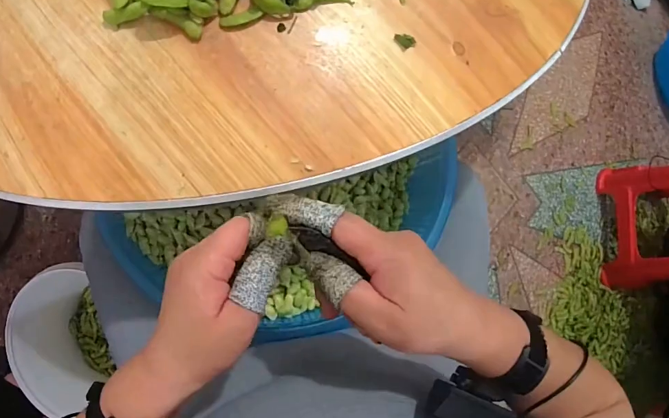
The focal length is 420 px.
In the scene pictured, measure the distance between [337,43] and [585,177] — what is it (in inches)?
49.58

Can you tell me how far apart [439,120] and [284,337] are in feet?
0.857

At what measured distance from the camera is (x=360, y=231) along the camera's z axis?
0.249 meters

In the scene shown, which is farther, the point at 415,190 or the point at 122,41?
the point at 415,190

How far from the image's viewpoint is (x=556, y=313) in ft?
3.787

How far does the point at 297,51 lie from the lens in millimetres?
305

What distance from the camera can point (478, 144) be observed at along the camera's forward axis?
1.170 m

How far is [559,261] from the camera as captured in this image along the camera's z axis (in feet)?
3.862

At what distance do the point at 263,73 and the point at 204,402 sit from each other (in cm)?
29.9

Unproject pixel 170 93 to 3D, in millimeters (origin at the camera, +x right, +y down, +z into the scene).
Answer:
(-118, -85, 285)

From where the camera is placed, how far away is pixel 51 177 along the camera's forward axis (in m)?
0.261

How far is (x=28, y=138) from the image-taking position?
0.853 feet

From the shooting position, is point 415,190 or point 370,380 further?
point 415,190

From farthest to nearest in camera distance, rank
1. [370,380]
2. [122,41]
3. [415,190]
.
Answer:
[415,190], [370,380], [122,41]

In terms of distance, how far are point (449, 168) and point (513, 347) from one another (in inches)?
10.42

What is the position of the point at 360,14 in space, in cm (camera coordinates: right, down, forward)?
(2.5, -15.6, 31.6)

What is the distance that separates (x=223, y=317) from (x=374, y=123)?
175mm

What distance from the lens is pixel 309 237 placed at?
25.9 centimetres

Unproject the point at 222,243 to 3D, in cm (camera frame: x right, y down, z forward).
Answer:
(-6.6, 2.1, 24.3)

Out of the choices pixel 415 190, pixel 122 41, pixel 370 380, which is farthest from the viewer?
pixel 415 190

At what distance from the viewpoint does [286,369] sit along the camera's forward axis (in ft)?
1.197

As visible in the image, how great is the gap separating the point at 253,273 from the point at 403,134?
0.154 m
